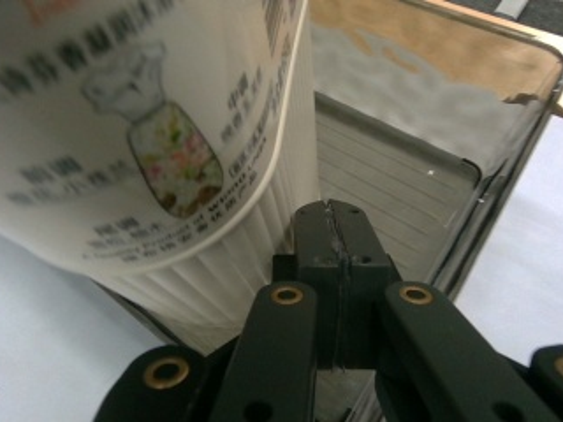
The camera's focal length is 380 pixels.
Q: Of the spot at column 438, row 132 and the spot at column 90, row 403, which sits deeper in the scene?
A) the spot at column 90, row 403
B) the spot at column 438, row 132
A: B
Q: Which has the larger depth value, the spot at column 419, row 44 or the spot at column 468, row 356?
A) the spot at column 419, row 44
B) the spot at column 468, row 356
A: A
Q: What's the distance from my viewpoint to the spot at column 442, row 173?
A) 62.3 cm
B) 19.7 cm
C) 35.0 cm
A: B
Q: Work out how far the spot at column 78, row 292 is from the camera's viewpoint.
A) 30.1 cm
B) 19.0 cm
C) 47.8 cm
A: B
Q: Estimate depth: the spot at column 514, row 55.
A) 7.1 cm
B) 29.1 cm
C) 14.3 cm
D) 3.5 cm
A: C
Q: What's the distance between the spot at column 419, row 44 and the spot at column 78, row 292?
A) 37.4 cm
B) 19.8 cm
A: B
